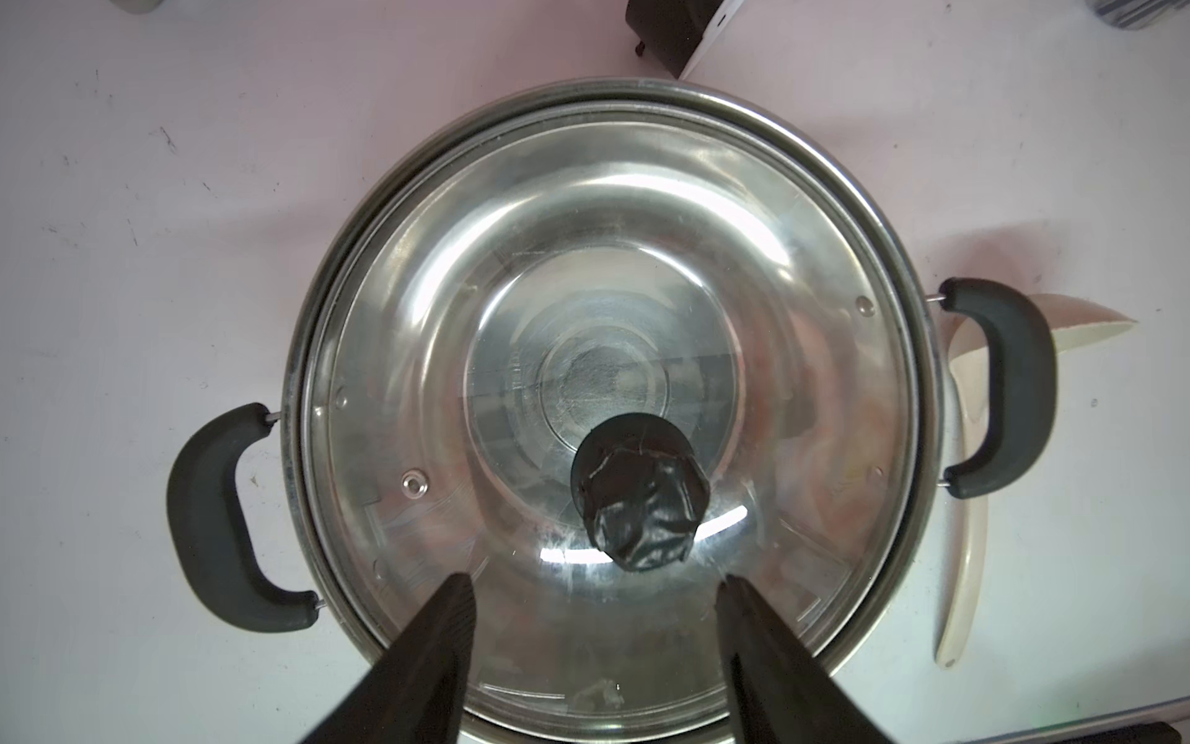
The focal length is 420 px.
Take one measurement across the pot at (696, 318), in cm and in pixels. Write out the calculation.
Actual span ≈ 27.0 cm
Edges: (332, 245), (866, 635)
Apparent span = sqrt((866 - 332)^2 + (635 - 245)^2) = 661 px
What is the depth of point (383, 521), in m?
0.198
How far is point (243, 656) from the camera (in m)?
0.293
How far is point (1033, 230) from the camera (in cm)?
28.6
